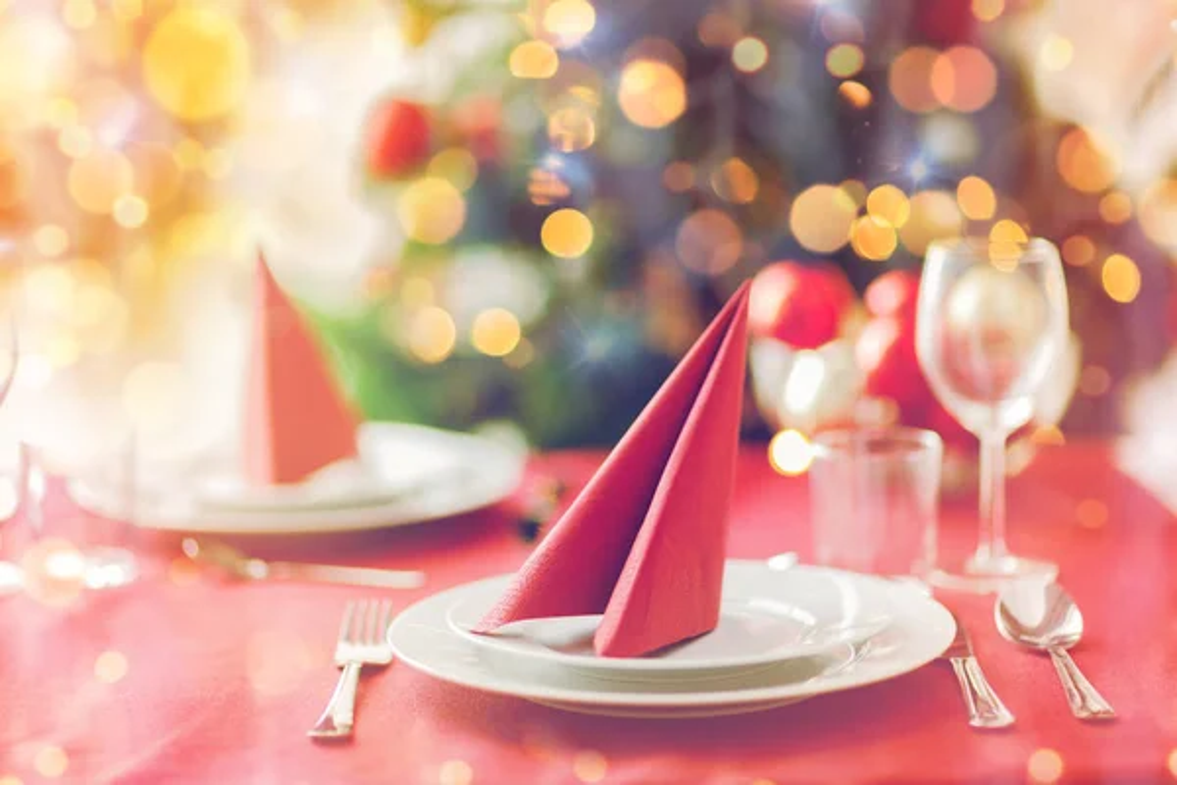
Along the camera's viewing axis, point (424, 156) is 1.84 metres out.
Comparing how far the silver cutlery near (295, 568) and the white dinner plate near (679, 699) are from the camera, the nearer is the white dinner plate.
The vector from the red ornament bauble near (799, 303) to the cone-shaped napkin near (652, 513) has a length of 0.56 metres.
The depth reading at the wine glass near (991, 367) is 1.28 metres.
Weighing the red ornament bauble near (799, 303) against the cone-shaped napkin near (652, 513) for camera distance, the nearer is the cone-shaped napkin.
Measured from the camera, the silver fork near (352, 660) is 1.07 metres away.
